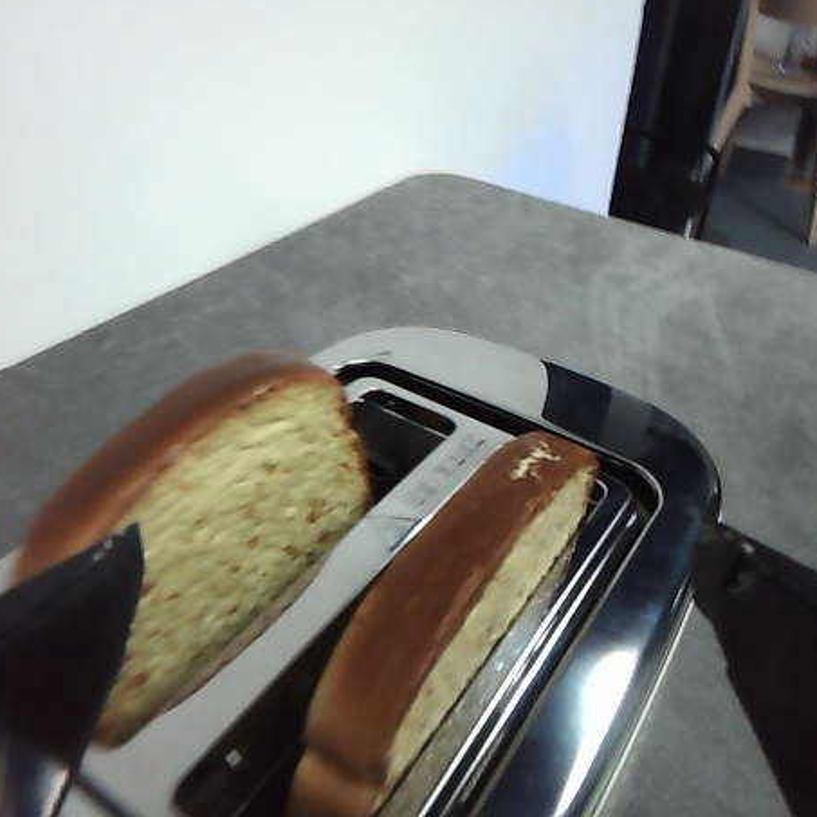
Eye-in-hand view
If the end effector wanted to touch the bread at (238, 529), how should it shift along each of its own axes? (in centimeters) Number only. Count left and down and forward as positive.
5.0, 4.3, 8.0
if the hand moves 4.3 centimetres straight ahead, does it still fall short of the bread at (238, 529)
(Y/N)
Y.
